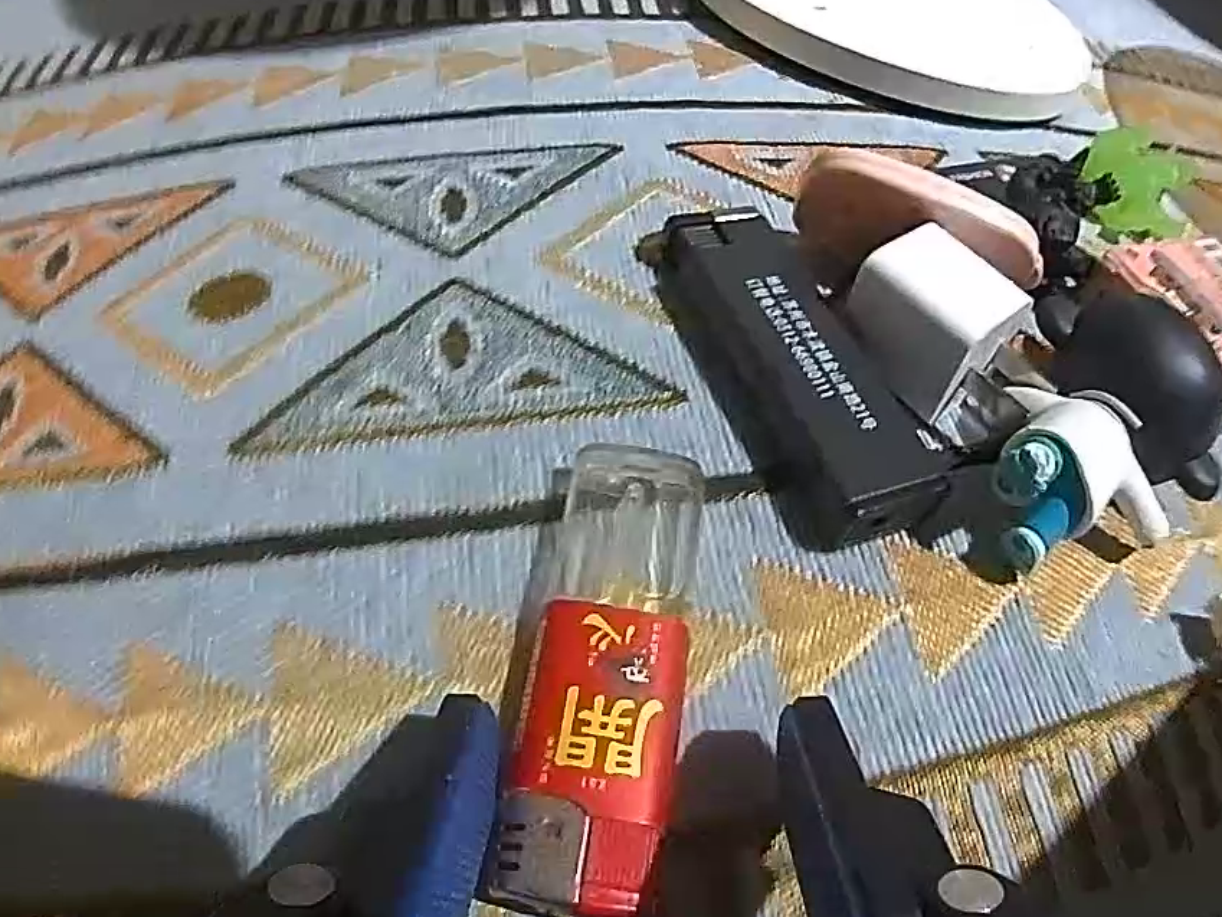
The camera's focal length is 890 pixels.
> Express the location of the lighter relative to the camera as a 3D vector in inches, with the axes being x right, y down, z forward.
(-0.1, 1.1, 4.8)
